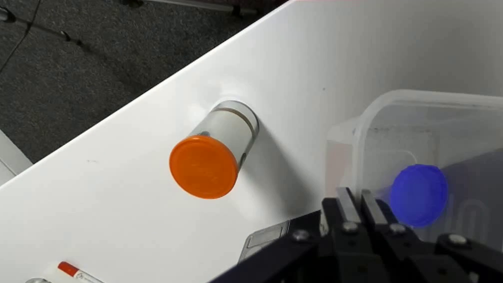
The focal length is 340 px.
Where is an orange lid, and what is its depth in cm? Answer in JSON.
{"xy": [202, 164], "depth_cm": 36.9}
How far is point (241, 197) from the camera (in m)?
0.547
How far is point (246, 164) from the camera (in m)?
0.515
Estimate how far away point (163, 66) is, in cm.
140.7
